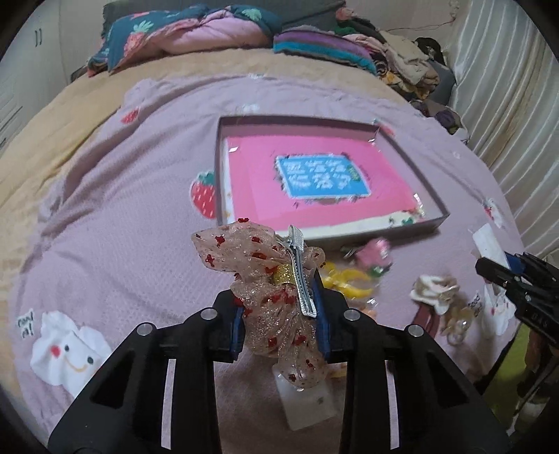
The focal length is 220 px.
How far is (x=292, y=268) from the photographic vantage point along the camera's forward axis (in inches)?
3.86

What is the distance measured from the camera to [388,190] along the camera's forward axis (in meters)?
0.300

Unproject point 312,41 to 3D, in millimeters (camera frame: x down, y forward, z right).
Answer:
(-945, 820, 176)

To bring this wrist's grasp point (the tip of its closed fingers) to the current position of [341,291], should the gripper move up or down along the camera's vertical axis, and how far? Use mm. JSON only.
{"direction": "down", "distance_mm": 27}

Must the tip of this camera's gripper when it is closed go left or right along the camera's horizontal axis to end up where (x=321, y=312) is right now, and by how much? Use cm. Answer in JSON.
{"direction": "right", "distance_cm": 1.8}

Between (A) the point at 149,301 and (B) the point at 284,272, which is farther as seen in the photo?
(A) the point at 149,301

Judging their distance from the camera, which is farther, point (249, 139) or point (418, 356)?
point (249, 139)

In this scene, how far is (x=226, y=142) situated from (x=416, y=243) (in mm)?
313

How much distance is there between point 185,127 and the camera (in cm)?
30.9

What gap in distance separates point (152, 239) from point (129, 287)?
5.8 cm

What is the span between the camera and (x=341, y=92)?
1.767 ft

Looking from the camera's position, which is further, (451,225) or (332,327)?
(451,225)

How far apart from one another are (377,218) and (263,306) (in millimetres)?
224

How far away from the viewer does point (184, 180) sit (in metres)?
0.250

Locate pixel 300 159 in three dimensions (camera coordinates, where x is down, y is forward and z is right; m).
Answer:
(-0.093, 0.307, 0.031)

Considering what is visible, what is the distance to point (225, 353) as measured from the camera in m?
0.063

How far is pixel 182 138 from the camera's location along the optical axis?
0.292 meters

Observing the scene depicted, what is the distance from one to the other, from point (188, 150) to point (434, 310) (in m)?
0.381

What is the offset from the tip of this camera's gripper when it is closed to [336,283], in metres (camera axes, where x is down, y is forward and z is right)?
(0.020, 0.055, 0.052)

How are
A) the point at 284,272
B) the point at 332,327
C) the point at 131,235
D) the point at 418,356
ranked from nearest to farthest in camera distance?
the point at 418,356 → the point at 332,327 → the point at 284,272 → the point at 131,235

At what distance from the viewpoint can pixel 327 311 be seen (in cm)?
8.1

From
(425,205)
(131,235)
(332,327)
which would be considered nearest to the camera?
(332,327)

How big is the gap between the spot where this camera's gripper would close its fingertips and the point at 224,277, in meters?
0.081

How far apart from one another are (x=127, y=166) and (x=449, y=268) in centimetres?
48.2

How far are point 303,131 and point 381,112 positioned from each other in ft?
1.078

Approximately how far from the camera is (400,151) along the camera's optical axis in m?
0.328

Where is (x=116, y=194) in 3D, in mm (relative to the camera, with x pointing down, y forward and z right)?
(-37, 225, -215)
